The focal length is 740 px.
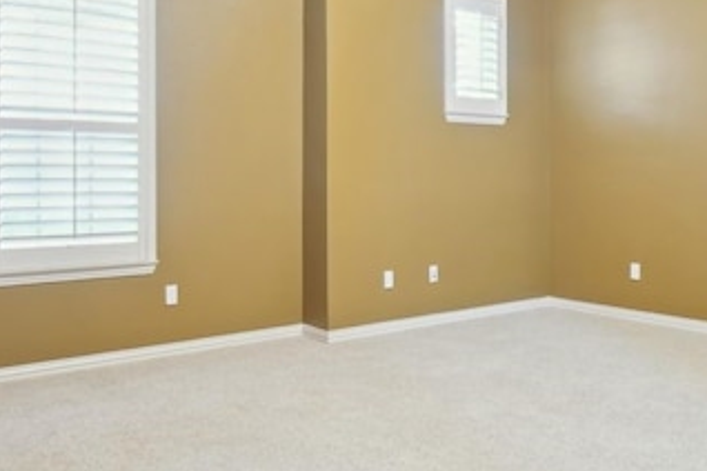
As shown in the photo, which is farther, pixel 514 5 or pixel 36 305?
pixel 514 5

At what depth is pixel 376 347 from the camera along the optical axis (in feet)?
14.5

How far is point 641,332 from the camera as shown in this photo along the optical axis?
479 centimetres

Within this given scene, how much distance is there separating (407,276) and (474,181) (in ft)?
2.99

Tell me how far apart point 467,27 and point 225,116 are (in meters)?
1.91

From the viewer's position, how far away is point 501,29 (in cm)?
537

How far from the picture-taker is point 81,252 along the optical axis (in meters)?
3.90

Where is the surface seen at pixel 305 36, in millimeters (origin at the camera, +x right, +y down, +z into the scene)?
(-301, -1274, 4678)

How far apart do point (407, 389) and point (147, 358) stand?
153cm

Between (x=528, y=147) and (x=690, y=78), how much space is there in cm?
128

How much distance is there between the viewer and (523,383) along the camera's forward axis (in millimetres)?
3652

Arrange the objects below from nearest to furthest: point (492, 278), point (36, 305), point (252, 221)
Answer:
1. point (36, 305)
2. point (252, 221)
3. point (492, 278)

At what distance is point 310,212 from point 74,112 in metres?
1.53

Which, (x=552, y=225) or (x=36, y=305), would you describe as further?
(x=552, y=225)

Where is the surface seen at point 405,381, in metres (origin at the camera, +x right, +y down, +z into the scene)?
(0.27, 0.72, 3.72)

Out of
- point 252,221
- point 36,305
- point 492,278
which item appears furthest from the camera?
point 492,278

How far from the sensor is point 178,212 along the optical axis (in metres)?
4.28

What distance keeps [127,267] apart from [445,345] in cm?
188

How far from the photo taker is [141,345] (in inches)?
166

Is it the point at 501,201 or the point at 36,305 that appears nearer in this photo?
the point at 36,305

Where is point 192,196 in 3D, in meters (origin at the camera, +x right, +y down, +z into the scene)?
(-0.93, -0.23, 4.32)

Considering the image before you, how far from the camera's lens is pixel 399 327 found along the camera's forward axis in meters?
4.89

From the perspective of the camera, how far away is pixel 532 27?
5602 mm
